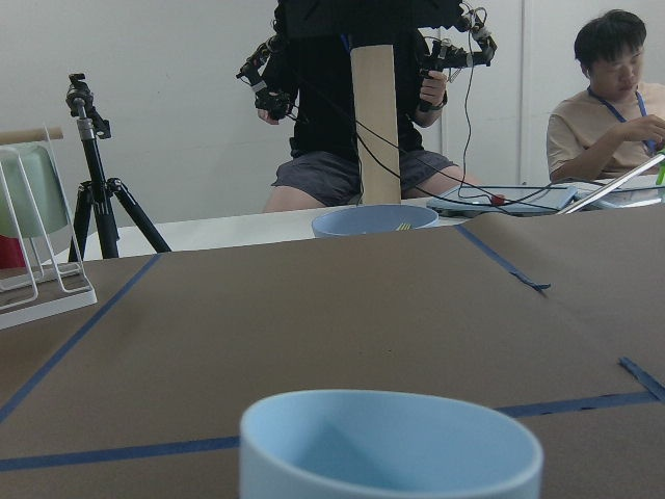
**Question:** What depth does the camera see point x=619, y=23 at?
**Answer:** ~139.3 centimetres

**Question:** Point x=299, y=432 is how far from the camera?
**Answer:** ~16.6 centimetres

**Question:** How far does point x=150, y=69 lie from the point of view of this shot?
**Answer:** ~227.4 centimetres

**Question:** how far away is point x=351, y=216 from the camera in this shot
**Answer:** ~82.2 centimetres

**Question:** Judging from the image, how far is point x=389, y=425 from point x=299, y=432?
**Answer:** ~3.1 centimetres

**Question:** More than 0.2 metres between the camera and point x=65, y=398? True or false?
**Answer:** true

